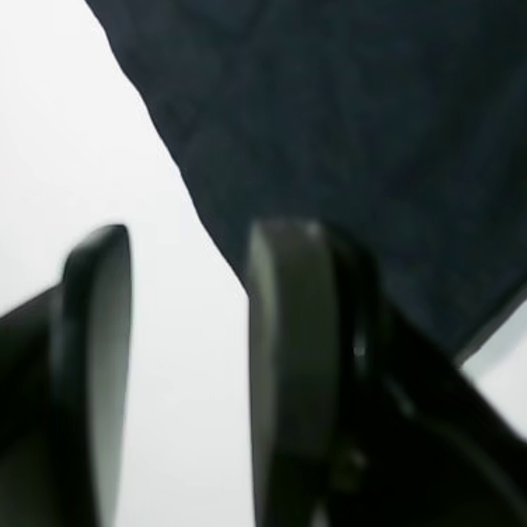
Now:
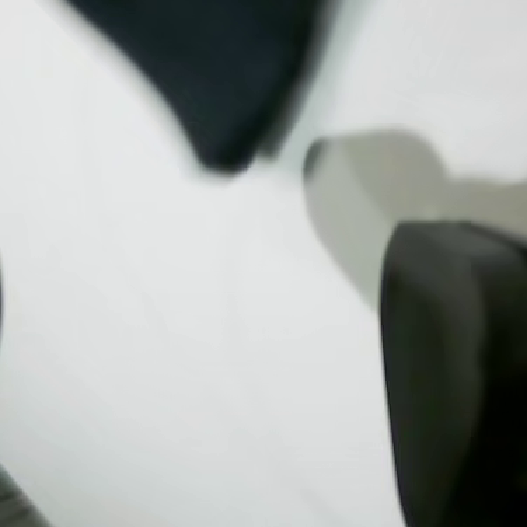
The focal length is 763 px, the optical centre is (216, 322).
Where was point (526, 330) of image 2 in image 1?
moved
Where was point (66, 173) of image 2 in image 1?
[198, 402]
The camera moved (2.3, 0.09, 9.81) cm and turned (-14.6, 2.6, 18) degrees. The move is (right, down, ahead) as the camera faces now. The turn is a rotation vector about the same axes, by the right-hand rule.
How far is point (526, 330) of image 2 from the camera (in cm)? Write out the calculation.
In image 1: it moved, so can't triangulate
Depth by eye ≈ 7.6 cm
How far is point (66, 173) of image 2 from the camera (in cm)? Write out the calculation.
In image 1: (198, 402)
Lens distortion: small
Corrected for the turn = (198, 402) rotated by (14.6, -2.6, -18) degrees = (159, 217)
Disparity in x = 159 - 66 = 93 px
Pixels from centre = 159 - 216 = -57 px
Depth = (focal length · move right - pixels from centre · move ahead) / disparity = (763 · 2.3 - (-57) · 9.81) / 93 = (1754.9 - (-559.17)) / 93 = 2314.07 / 93 = 24.9 cm
